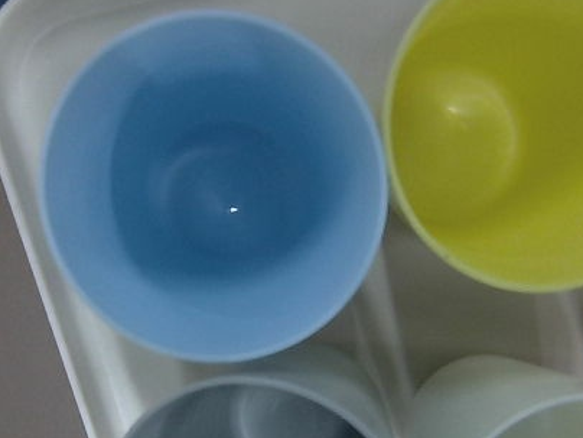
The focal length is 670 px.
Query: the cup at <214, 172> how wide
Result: 0.075 m
